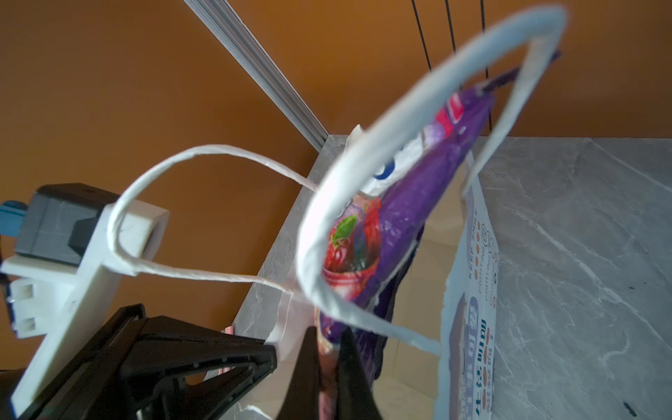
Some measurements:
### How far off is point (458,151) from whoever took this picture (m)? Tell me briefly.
0.067 metres, roughly.

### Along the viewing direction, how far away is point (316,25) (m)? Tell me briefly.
Looks like 0.388 metres.

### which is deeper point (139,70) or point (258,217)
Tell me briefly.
Point (258,217) is the more distant one.

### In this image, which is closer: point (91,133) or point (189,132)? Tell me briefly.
Looks like point (91,133).

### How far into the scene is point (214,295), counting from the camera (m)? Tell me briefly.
Its depth is about 0.540 metres.

